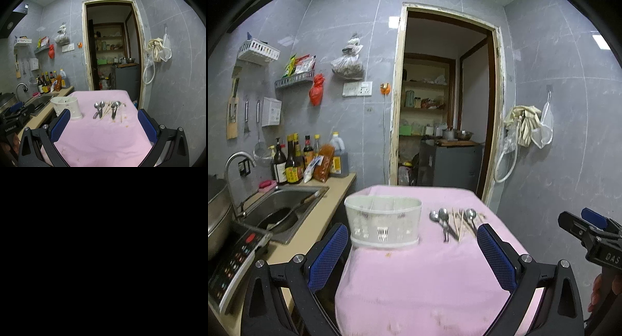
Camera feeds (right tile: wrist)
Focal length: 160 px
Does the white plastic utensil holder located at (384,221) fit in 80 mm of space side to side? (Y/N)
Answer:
N.
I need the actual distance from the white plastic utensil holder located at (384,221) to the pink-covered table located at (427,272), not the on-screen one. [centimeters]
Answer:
Approximately 15.5 cm.
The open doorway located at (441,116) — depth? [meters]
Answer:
Approximately 2.180 m.
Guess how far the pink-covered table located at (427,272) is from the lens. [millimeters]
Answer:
Approximately 319 mm.
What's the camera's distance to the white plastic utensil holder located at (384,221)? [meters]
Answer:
Approximately 0.347 m.
